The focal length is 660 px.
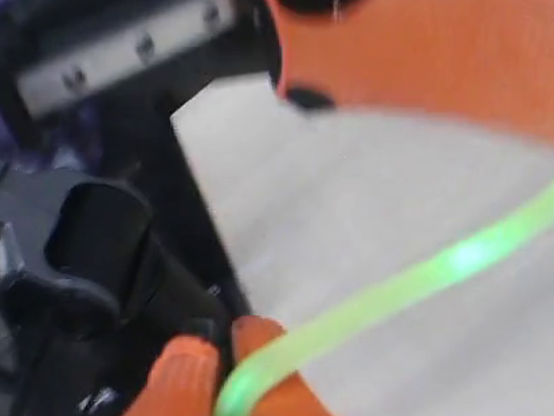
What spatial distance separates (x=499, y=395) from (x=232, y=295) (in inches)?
9.28

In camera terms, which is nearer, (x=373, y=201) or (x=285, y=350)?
(x=285, y=350)

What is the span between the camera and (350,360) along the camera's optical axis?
0.47m

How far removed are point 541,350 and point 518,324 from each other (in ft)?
0.08

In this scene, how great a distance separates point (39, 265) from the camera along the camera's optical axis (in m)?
0.38

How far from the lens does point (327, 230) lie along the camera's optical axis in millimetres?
574

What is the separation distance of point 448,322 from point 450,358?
2.7 cm

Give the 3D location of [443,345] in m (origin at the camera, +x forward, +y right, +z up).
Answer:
(0.435, 0.105, -0.087)

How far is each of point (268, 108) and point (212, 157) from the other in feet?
0.29

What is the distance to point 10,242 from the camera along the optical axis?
376 mm

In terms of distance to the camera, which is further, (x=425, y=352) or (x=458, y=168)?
(x=458, y=168)

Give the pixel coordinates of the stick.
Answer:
(415, 282)

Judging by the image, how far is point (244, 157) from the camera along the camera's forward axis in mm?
741

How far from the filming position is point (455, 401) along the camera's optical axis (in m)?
0.41

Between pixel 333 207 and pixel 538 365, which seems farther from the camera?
pixel 333 207

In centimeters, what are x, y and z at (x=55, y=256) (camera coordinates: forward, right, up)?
(38.4, -13.1, -2.9)

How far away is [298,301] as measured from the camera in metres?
0.54

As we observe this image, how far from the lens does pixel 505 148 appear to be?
521 mm
